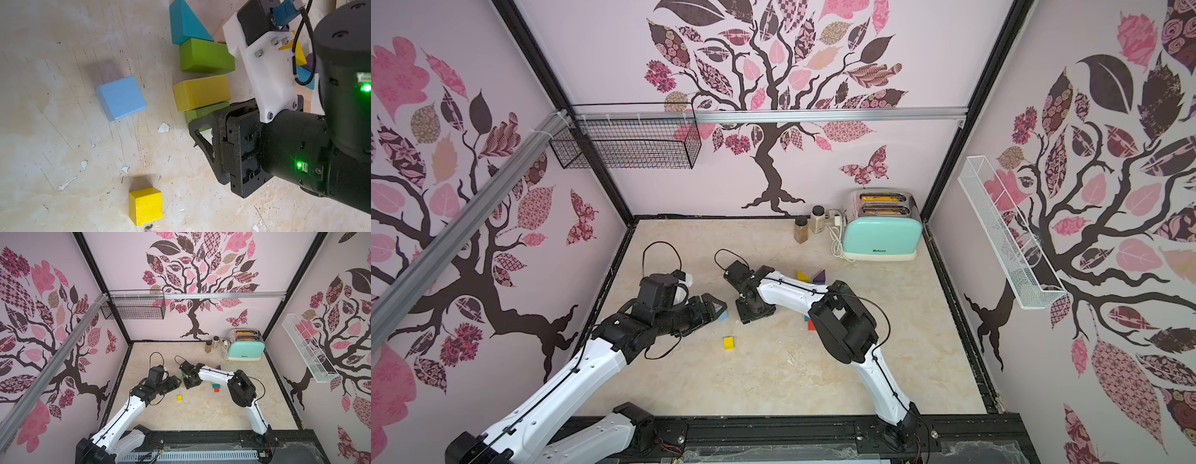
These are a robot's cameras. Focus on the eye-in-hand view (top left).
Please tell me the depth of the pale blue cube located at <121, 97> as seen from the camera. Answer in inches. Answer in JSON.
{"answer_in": 8.1}
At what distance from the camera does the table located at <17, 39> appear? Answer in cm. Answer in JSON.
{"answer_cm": 20.5}
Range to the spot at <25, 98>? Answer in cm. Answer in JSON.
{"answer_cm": 20.4}
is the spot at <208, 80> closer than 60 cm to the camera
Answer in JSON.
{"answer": true}
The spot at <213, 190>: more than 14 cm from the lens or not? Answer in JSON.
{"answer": true}
